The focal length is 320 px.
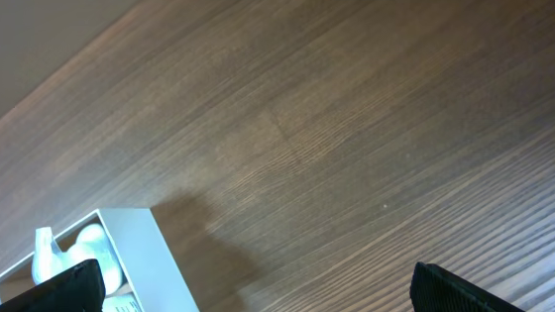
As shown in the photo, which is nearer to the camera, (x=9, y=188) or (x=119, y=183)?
(x=119, y=183)

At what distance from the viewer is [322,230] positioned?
16.01 inches

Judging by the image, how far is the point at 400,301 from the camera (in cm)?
37.7

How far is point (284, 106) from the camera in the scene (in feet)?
1.451

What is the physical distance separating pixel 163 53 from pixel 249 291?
1.225 feet

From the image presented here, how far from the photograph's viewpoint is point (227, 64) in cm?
47.0

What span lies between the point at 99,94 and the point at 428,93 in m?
0.488

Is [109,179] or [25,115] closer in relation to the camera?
[109,179]

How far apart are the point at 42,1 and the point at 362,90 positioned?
1.497 ft

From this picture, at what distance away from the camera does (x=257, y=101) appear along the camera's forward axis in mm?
452

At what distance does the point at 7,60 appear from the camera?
0.471 m

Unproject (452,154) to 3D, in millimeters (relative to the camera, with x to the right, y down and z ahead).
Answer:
(209, -2, 391)

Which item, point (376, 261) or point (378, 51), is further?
point (378, 51)

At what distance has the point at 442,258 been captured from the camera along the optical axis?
375 mm

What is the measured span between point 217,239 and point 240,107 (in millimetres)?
185

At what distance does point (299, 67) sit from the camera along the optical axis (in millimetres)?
447

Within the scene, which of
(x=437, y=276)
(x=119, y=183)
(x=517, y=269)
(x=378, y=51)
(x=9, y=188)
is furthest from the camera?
(x=9, y=188)

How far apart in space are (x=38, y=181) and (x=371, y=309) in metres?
0.536

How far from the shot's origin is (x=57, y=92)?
1.730 feet

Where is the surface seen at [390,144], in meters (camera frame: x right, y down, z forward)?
(0.141, -0.015, 0.407)

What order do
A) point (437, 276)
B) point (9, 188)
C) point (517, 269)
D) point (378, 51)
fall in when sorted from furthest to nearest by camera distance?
point (9, 188) → point (378, 51) → point (517, 269) → point (437, 276)

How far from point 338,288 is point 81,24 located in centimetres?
54.3

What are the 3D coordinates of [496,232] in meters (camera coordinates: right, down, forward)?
(0.247, 0.086, 0.369)
